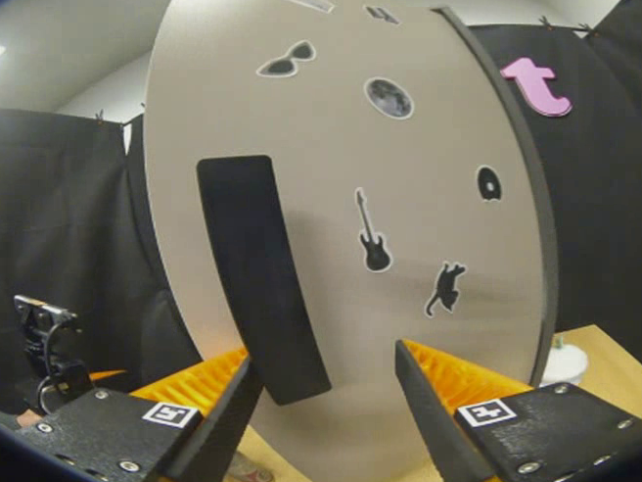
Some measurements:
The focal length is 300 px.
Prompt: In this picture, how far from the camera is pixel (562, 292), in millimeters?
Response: Maybe 601 mm.

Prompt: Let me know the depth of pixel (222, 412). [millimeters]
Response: Approximately 78 mm.

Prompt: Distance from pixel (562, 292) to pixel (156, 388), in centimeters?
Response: I get 91.2 cm.

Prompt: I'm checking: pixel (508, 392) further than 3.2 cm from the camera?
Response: yes

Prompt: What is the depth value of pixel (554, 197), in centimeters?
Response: Pixel (554, 197) sits about 60.1 cm away.

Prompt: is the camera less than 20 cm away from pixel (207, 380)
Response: yes

